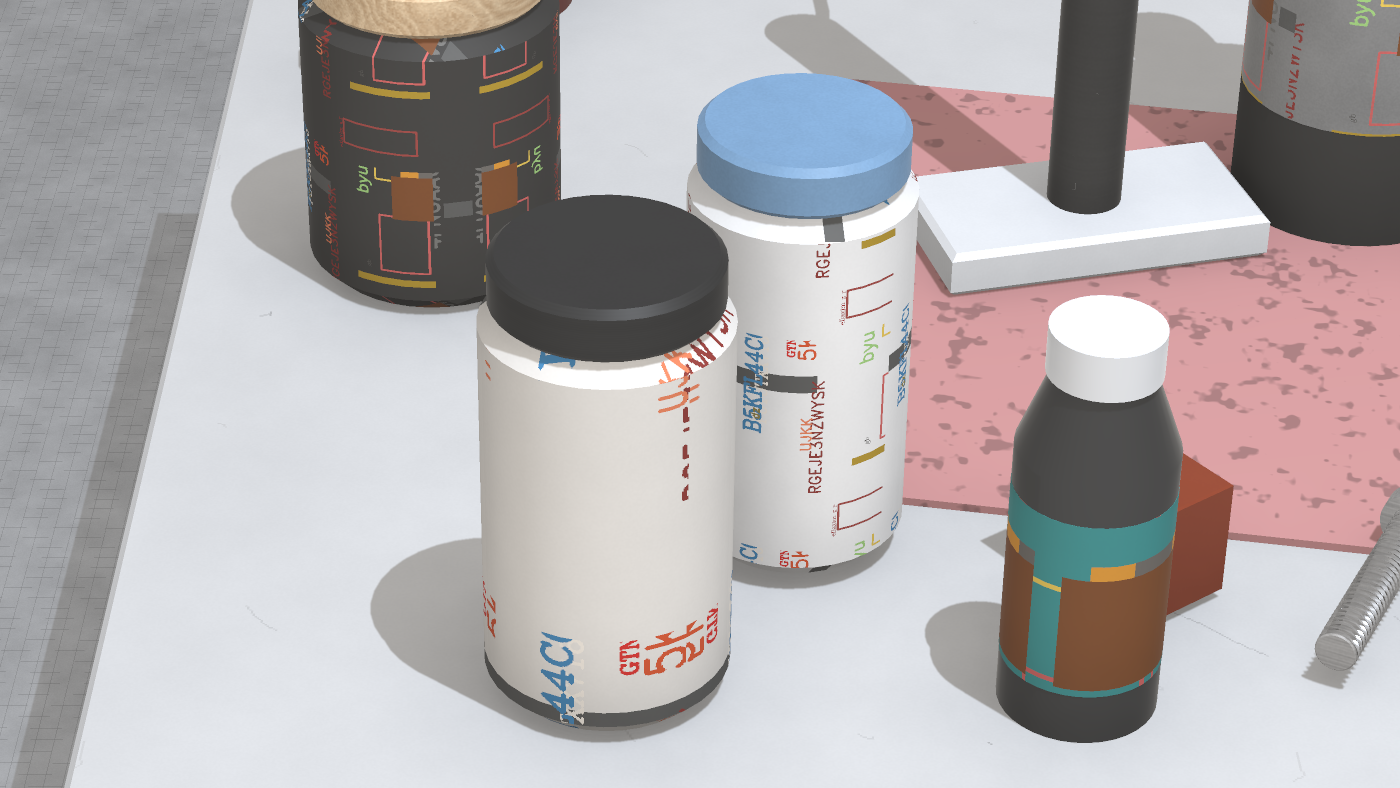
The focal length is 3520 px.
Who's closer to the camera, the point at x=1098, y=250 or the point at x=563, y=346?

The point at x=563, y=346.

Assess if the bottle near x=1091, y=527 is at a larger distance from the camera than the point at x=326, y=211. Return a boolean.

False

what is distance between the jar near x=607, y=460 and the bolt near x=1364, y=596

21.9 centimeters.

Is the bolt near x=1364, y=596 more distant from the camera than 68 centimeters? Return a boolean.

True

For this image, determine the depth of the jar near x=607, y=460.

86.7 centimeters.

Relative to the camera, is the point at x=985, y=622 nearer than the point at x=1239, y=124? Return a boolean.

True

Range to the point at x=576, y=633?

89.6 centimeters.

